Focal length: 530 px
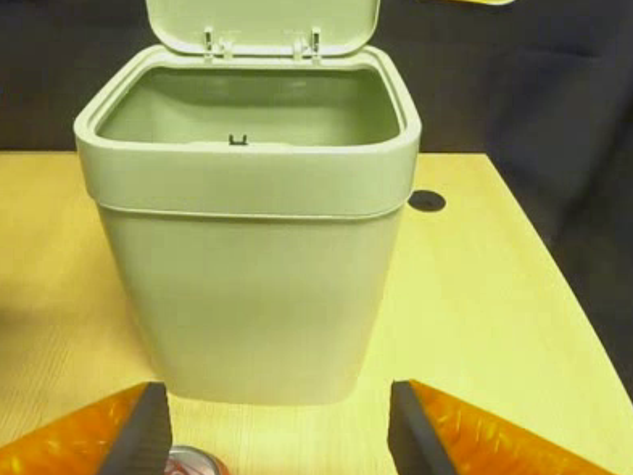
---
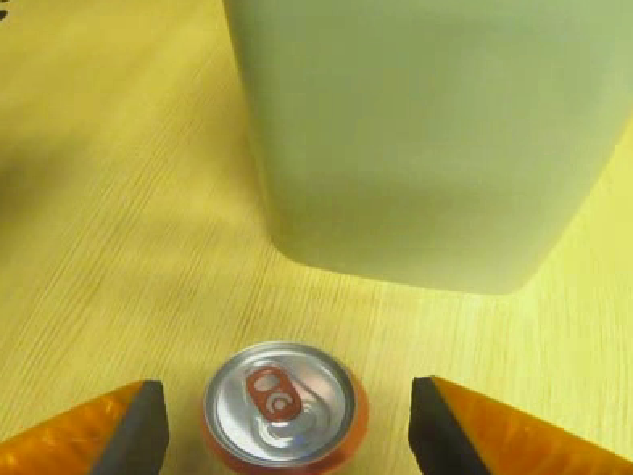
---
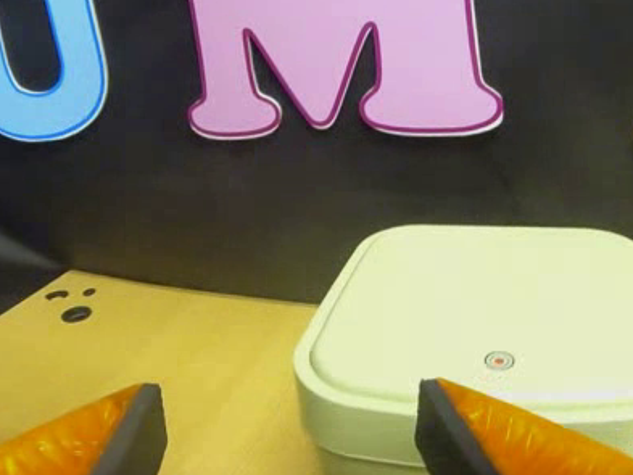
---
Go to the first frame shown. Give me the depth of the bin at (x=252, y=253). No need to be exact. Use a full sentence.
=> The distance from the camera to the bin at (x=252, y=253) is 29 centimeters.
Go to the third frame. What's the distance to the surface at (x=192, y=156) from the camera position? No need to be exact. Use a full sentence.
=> The surface at (x=192, y=156) lies at roughly 61 centimeters from the camera.
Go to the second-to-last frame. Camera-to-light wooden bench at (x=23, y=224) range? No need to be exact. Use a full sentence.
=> Measured from the camera, the light wooden bench at (x=23, y=224) is 35 centimeters away.
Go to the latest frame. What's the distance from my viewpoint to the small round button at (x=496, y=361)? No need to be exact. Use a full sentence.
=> The small round button at (x=496, y=361) is at a depth of 22 centimeters.
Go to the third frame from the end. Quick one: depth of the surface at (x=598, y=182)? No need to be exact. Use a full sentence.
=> From where the picture was taken, the surface at (x=598, y=182) is about 74 centimeters away.
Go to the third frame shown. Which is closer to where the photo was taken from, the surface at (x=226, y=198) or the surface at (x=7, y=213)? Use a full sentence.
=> When the surface at (x=226, y=198) and the surface at (x=7, y=213) are compared by distance to the camera, the closer is the surface at (x=226, y=198).
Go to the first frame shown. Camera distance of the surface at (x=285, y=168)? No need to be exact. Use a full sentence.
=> The camera is separated from the surface at (x=285, y=168) by 25 centimeters.
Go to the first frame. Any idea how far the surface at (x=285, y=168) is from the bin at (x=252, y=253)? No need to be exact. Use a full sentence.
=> The Euclidean distance from the surface at (x=285, y=168) to the bin at (x=252, y=253) measures 7 centimeters.
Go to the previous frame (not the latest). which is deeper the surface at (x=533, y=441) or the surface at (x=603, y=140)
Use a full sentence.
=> Depth comparison of the surface at (x=533, y=441) and the surface at (x=603, y=140): the farther is the surface at (x=603, y=140).
